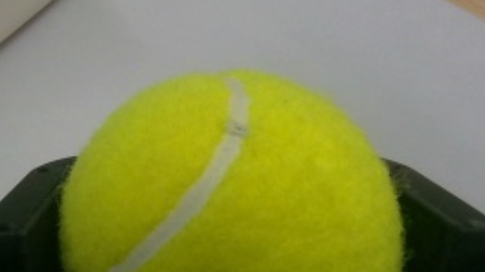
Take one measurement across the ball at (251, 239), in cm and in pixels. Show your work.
Real size ≈ 6.5 cm
Edge pixels: (61, 239), (401, 239)
Size in the image = 401 - 61 = 340 px
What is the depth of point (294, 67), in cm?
25.2
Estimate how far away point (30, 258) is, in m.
0.072
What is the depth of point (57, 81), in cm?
26.4
